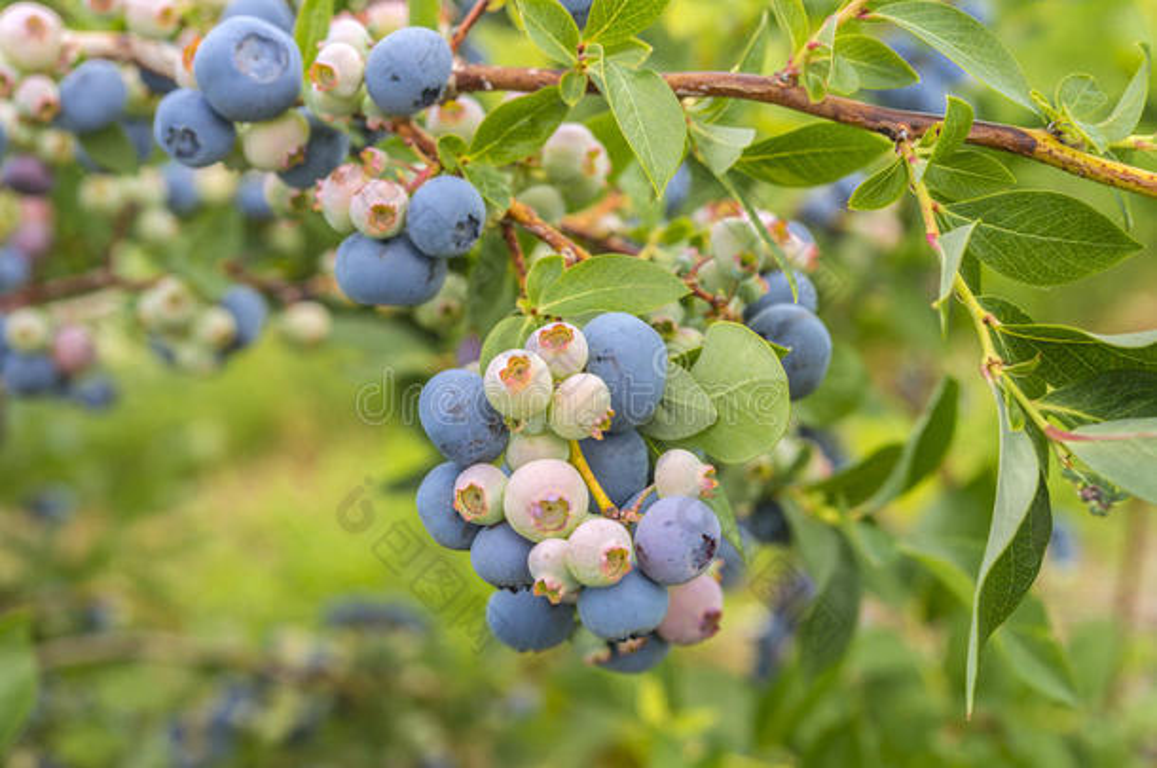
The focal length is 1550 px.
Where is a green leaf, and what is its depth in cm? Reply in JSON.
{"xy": [1008, 541], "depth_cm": 22.0}
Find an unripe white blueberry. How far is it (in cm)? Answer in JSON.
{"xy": [545, 499], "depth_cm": 24.0}
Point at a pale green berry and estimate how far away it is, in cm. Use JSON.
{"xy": [518, 384], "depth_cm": 24.1}
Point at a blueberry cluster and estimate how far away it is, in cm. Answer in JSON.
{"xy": [573, 495], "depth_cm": 24.2}
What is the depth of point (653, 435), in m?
0.26
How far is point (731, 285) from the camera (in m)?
0.29
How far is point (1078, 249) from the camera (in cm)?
26.2
